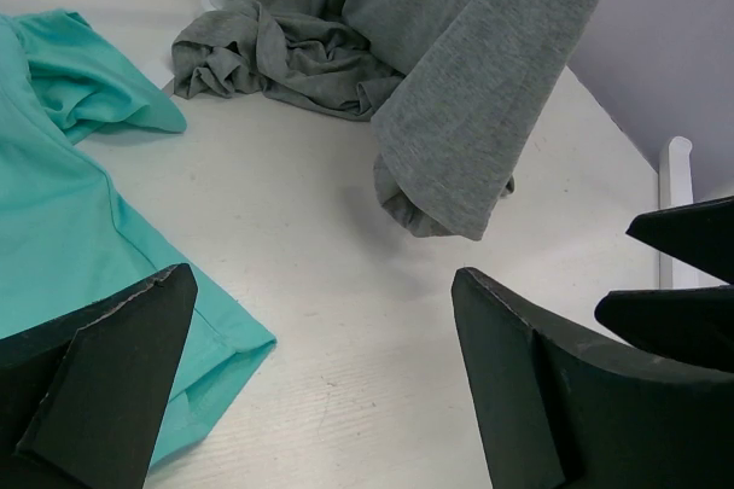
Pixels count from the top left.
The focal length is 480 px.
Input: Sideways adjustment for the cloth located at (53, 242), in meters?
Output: About 0.193 meters to the left.
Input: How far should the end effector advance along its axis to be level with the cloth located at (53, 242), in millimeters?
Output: It's 113 millimeters.
